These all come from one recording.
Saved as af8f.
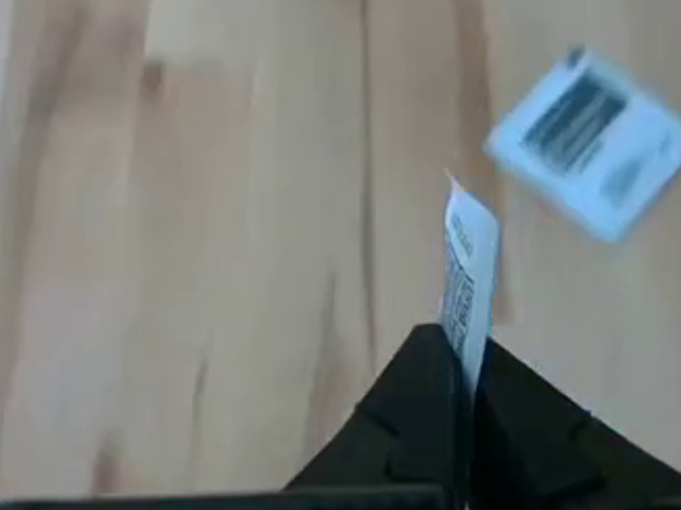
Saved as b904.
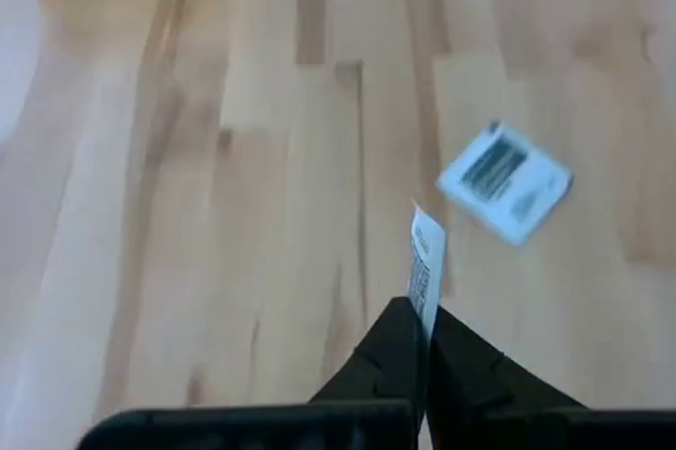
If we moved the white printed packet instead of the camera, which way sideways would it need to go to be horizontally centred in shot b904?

Left

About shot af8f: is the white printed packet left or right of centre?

Right

